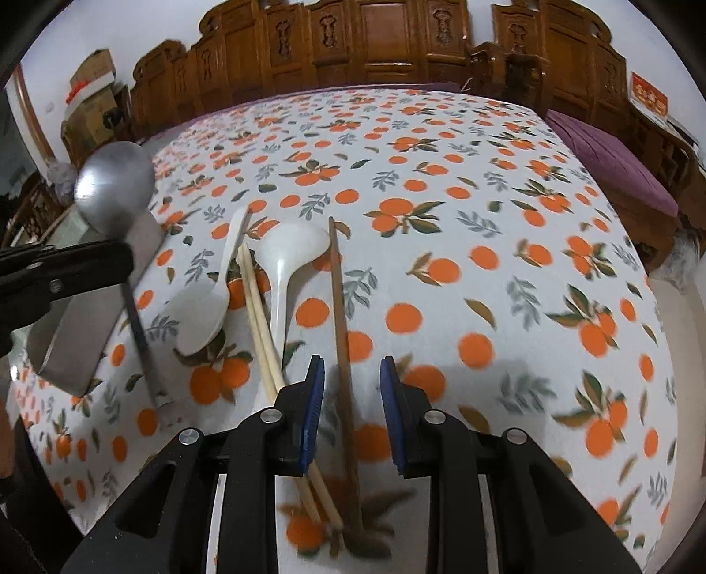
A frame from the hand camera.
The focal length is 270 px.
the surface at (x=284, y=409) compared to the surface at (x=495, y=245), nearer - The surface at (x=284, y=409).
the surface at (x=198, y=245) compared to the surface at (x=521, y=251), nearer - The surface at (x=521, y=251).
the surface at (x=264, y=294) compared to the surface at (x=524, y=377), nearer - The surface at (x=524, y=377).
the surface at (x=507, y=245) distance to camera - 6.9 inches.
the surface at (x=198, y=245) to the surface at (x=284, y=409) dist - 7.9 inches.
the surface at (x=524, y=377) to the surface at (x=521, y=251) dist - 3.8 inches.
